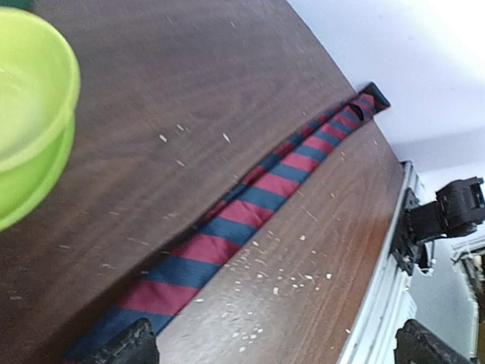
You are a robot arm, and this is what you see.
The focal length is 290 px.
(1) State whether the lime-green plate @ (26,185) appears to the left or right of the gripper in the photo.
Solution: Left
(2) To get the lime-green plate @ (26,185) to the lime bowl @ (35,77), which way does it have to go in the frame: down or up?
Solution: Up
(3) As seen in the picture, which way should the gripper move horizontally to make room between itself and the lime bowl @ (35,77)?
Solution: Right
